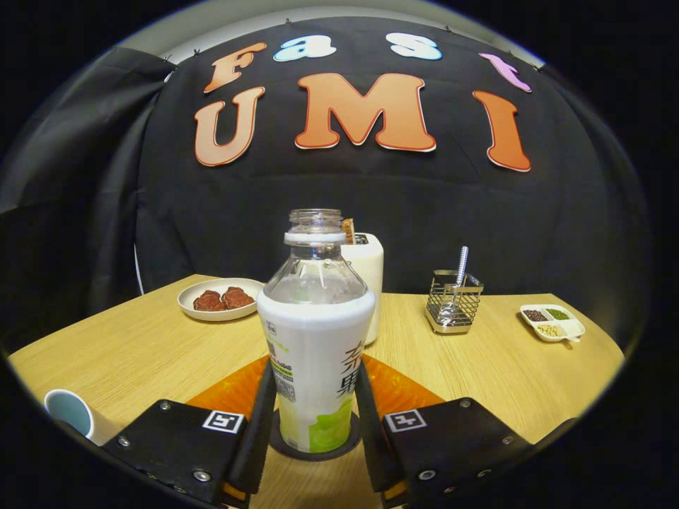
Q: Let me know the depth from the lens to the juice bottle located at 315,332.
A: 8.5 centimetres
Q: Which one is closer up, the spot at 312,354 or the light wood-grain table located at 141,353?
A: the spot at 312,354
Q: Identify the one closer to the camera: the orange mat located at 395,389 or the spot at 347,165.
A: the orange mat located at 395,389
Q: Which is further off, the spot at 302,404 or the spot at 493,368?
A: the spot at 493,368
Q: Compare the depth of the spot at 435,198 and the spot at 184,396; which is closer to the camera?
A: the spot at 184,396
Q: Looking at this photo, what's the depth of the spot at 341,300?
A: 9.1 centimetres
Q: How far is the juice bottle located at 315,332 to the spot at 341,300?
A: 1.8 centimetres
